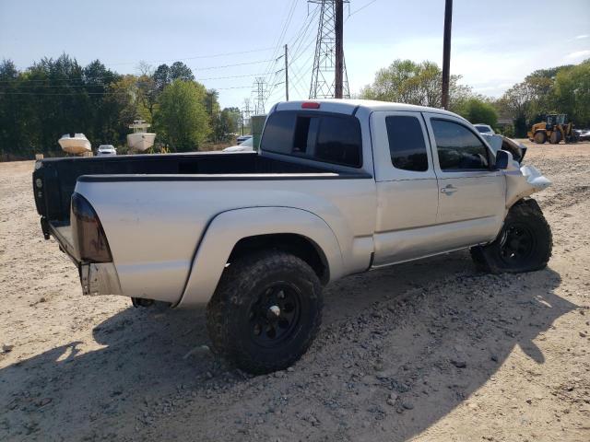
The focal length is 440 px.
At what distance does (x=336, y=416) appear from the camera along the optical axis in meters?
2.76

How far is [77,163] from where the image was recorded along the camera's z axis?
3.96 metres

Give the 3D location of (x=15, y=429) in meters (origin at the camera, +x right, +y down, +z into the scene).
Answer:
(-1.71, 1.27, 2.70)

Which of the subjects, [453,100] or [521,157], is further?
[453,100]

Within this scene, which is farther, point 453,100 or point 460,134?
point 453,100

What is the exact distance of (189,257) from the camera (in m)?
2.82

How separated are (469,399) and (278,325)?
139 centimetres

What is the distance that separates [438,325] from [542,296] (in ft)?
4.60

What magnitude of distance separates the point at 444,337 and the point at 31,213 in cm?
931

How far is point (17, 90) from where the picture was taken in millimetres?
60062

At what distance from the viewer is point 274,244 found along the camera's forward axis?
11.2 ft

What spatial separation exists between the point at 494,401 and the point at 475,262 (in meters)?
2.51

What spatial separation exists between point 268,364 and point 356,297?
1722 mm

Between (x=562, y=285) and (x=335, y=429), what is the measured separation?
3485 millimetres

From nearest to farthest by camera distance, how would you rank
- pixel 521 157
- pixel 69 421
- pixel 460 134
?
pixel 69 421 → pixel 460 134 → pixel 521 157

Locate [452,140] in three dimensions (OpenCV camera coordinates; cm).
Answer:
(156, -80, 440)

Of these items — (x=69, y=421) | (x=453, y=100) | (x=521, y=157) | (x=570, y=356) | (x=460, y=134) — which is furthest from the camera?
(x=453, y=100)

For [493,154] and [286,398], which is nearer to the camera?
[286,398]

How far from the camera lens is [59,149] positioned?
194 ft

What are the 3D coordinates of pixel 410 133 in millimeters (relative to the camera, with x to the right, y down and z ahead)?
(1056, -795, 4039)

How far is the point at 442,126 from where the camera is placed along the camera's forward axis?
433cm

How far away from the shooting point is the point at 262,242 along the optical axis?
3324mm

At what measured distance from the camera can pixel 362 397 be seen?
2.96m
